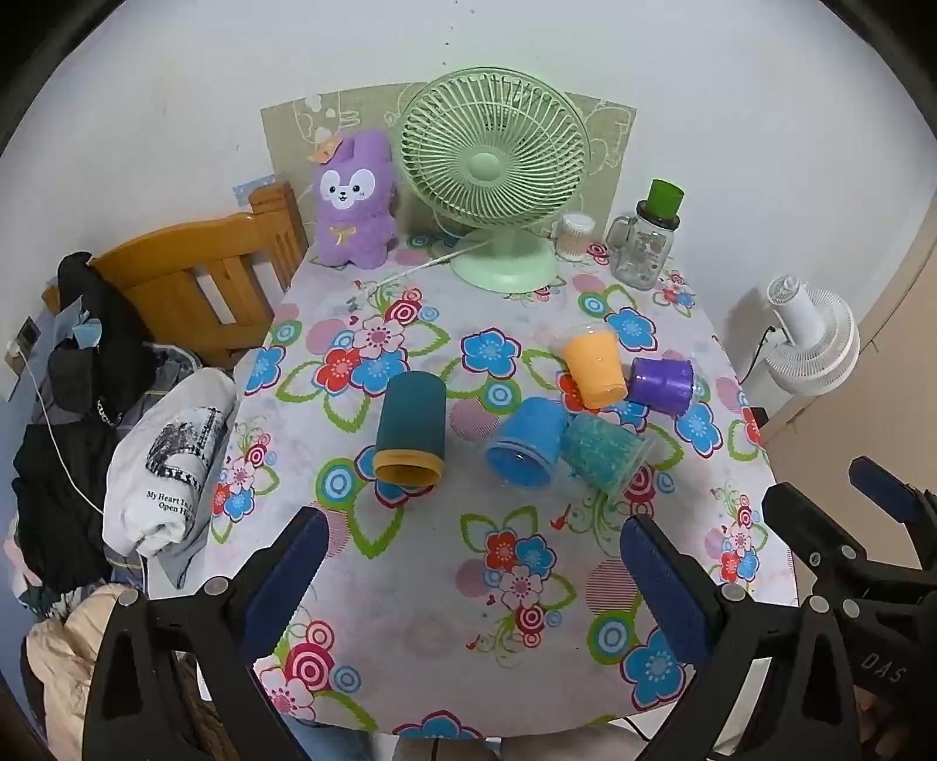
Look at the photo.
(1) The arm sets a ruler down so it separates the green fan from the purple cup at pixel (x=662, y=384). Which side of the ruler is the purple cup at pixel (x=662, y=384) on in the image, left or right?
1. right 2. left
Solution: 1
(2) If the green fan is tapped gently on its left side as the camera sees it, so it shifts a bit, are the purple cup at pixel (x=662, y=384) and the green fan closer together or further apart afterwards?
1. closer together 2. further apart
Solution: 1
(3) With y growing downward, would a filter keeping objects whose y is greater than the y of the green fan keep the blue cup at pixel (x=532, y=434)?
1. yes 2. no
Solution: 1
